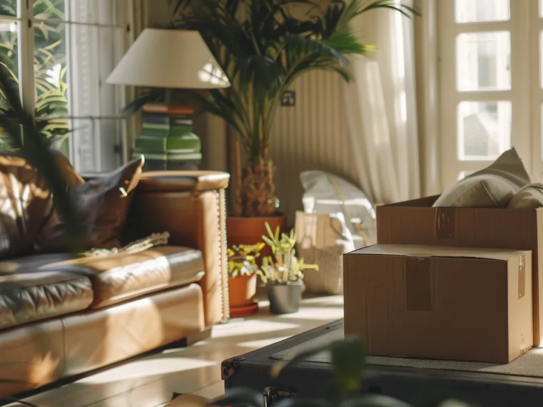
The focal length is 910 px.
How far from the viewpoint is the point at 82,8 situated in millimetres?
5275

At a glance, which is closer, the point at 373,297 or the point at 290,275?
the point at 373,297

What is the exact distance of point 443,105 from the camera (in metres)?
5.61

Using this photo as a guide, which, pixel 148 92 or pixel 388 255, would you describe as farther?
pixel 148 92

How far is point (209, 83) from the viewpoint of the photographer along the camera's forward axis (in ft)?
14.9

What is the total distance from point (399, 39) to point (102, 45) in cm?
174

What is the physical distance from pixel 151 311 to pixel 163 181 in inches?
25.6

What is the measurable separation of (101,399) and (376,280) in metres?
1.75

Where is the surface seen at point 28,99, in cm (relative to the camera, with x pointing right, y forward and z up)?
(-6, 23, 3)

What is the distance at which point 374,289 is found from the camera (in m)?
1.64

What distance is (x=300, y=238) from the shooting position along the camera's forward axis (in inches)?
207

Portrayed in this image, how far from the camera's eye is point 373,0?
544 cm

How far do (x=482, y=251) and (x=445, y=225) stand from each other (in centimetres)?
12

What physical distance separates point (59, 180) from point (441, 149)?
218 inches

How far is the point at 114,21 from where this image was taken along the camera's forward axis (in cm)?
545

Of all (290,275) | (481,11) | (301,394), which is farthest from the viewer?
(481,11)

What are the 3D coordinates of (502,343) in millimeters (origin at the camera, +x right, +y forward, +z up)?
(396, 1543, -240)

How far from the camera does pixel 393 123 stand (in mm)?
5506

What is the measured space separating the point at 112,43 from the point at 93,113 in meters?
0.43

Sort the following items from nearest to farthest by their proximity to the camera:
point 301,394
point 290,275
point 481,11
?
point 301,394 → point 290,275 → point 481,11

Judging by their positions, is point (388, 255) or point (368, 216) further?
point (368, 216)

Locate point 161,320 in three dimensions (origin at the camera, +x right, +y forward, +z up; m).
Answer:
(-0.44, 3.72, -0.47)

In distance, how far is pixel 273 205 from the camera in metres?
5.35
